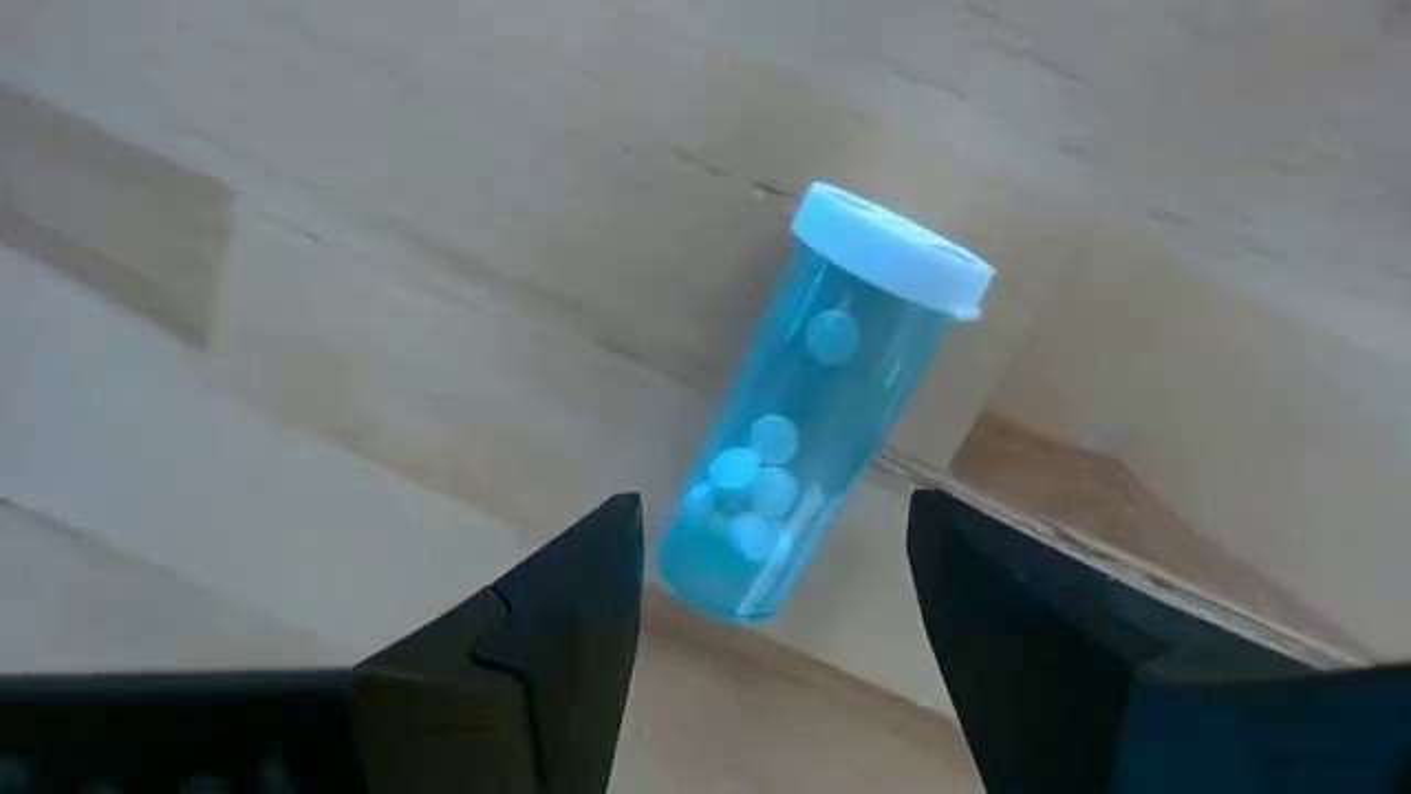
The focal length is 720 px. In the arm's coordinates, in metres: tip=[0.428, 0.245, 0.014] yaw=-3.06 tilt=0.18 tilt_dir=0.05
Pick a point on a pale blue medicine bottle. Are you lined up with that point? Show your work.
Pale blue medicine bottle: pixel (816, 420)
Spot straight below the gripper: (789, 518)
Offset right in the picture ≈ 0.003 m
Offset up in the picture ≈ 0.017 m
Picture right, in the arm's axes = (cos(yaw), sin(yaw)) = (cos(-3.06), sin(-3.06)) = (-0.997, -0.082)
Picture up, in the arm's axes = (-sin(yaw), cos(yaw)) = (0.082, -0.997)
Move = offset right × picture right + offset up × picture up = 0.003 × (-0.997, -0.082) + 0.017 × (0.082, -0.997) = (-0.002, -0.017) m
Target = tip + move = (0.428, 0.245) + (-0.002, -0.017) = (0.426, 0.228) m
Distance to move = √((-0.002)² + (-0.017)²) = 0.017 m
Lined up (within 0.02 m)? 0.017 < 0.02, so yes
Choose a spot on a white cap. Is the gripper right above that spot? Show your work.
White cap: pixel (896, 243)
Spot straight below the gripper: (789, 518)
Offset right in the picture ≈ 0.012 m
Offset up in the picture ≈ 0.042 m
Picture right, in the arm's axes = (cos(yaw), sin(yaw)) = (cos(-3.06), sin(-3.06)) = (-0.997, -0.082)
Picture up, in the arm's axes = (-sin(yaw), cos(yaw)) = (0.082, -0.997)
Move = offset right × picture right + offset up × picture up = 0.012 × (-0.997, -0.082) + 0.042 × (0.082, -0.997) = (-0.009, -0.043) m
Target = tip + move = (0.428, 0.245) + (-0.009, -0.043) = (0.419, 0.202) m
Distance to move = √((-0.009)² + (-0.043)²) = 0.044 m
Lined up (within 0.02 m)? 0.044 ≥ 0.02, so no
